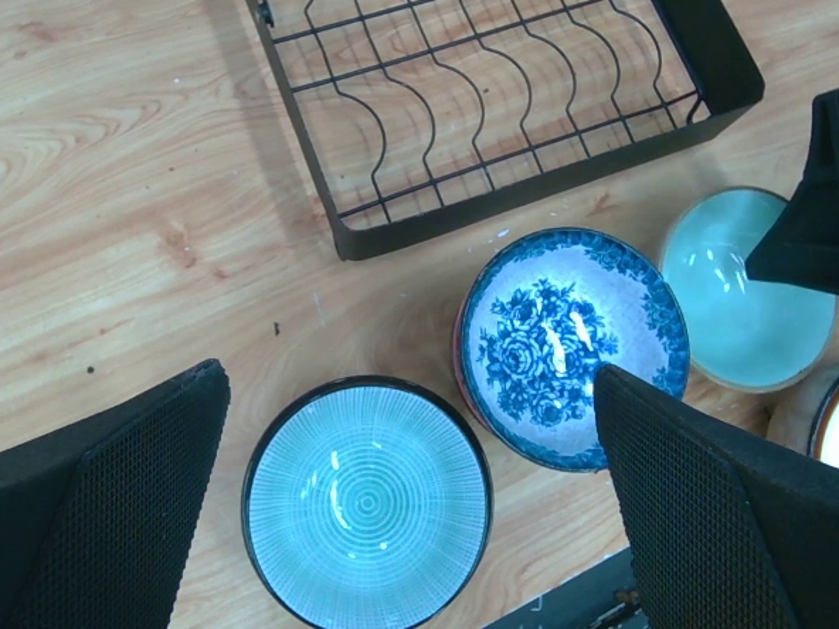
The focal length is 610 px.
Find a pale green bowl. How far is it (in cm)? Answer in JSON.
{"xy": [761, 323], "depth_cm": 36.4}
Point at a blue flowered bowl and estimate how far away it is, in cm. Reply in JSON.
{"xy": [570, 310], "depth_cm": 33.4}
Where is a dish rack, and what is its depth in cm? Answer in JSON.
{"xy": [495, 75], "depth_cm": 43.8}
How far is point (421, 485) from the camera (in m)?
0.31
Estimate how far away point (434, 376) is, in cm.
38.4
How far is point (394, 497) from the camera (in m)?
0.31
